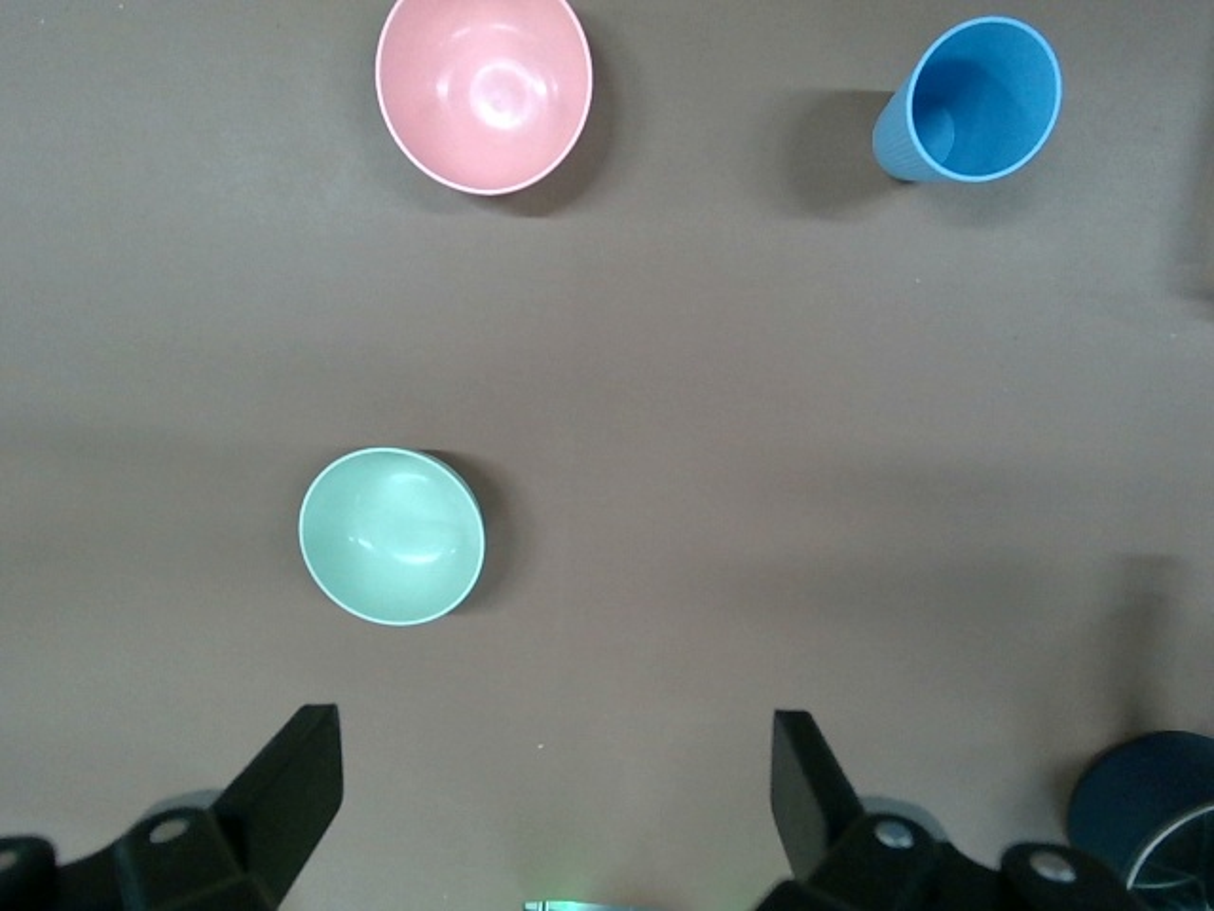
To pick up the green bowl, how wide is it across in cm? 13.3 cm
